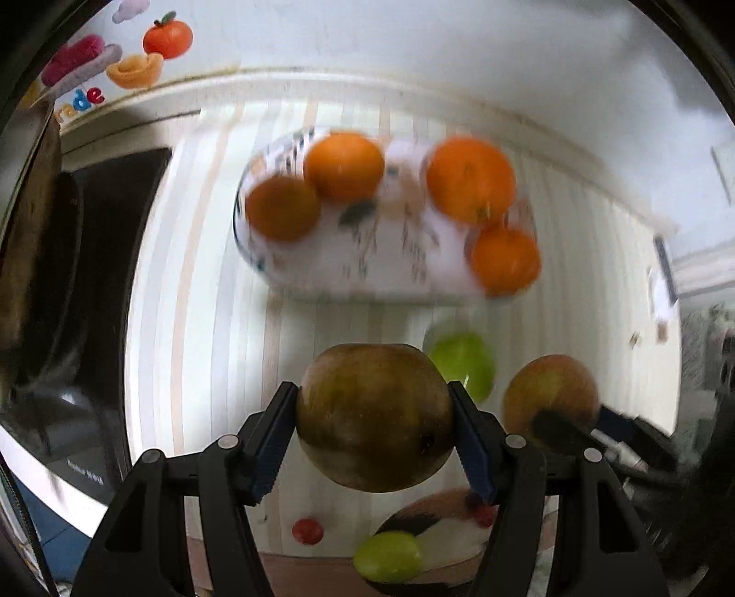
(1) depth from camera for pixel (504, 515)
A rough figure will do.
Solution: 2 inches
(2) depth from camera for pixel (244, 129)
A rough figure will do.
Solution: 9 inches
(3) depth from camera for pixel (322, 175)
A rough figure will do.
Solution: 7 inches
(4) depth from camera for pixel (500, 120)
A rough figure will do.
Solution: 10 inches
(5) depth from camera for pixel (385, 377)
A rough figure will do.
Solution: 3 inches
(6) depth from camera for pixel (239, 440)
A rough figure will do.
Solution: 3 inches
(7) the depth at pixel (274, 221)? A rough figure will do.
Solution: 7 inches
